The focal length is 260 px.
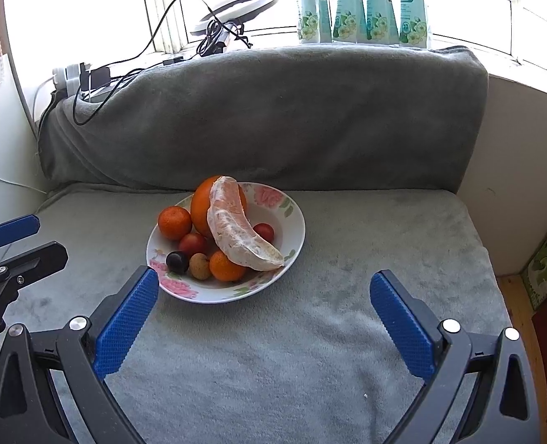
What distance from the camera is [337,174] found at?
338mm

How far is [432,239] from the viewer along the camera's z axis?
262 mm

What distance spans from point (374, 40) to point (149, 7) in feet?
3.197

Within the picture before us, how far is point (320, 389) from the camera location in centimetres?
17.0

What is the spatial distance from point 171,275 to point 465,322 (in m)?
0.301

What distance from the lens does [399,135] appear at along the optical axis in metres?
0.277

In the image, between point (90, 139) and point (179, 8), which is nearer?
point (90, 139)

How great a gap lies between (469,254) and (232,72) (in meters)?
0.350

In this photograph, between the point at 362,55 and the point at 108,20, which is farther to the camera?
the point at 108,20

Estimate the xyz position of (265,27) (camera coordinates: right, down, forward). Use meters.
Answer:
(-0.026, -0.790, 0.827)

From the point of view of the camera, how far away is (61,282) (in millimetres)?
271

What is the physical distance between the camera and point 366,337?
0.197 metres

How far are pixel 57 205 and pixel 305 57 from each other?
0.568m

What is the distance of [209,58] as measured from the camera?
0.260m

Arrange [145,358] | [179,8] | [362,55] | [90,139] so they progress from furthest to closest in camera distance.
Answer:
[179,8] → [90,139] → [362,55] → [145,358]

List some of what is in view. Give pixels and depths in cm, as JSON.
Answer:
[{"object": "peeled pale pomelo segment", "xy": [238, 232], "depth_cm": 23.0}, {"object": "grey cushion", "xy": [303, 351], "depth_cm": 20.0}, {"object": "floral white ceramic plate", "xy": [294, 226], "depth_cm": 27.8}]

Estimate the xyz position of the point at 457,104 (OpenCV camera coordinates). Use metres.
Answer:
(0.224, -0.133, 0.225)

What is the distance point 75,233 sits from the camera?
13.75 inches
